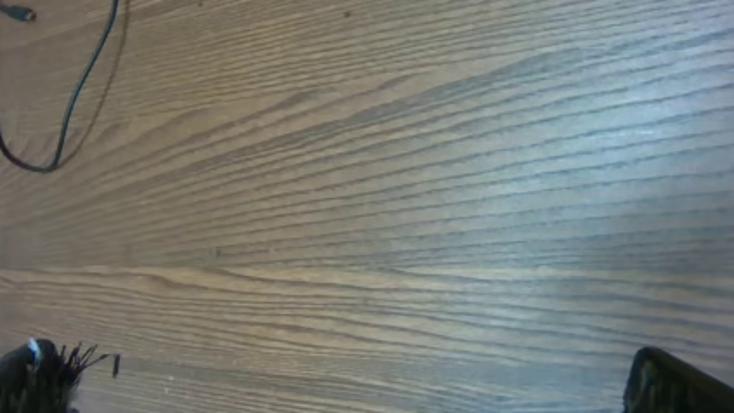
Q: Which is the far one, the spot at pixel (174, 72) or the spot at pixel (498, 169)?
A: spot at pixel (174, 72)
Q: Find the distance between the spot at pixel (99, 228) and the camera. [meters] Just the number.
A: 0.473
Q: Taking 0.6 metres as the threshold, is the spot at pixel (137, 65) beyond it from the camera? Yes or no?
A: no
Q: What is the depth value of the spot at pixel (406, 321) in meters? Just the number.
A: 0.355
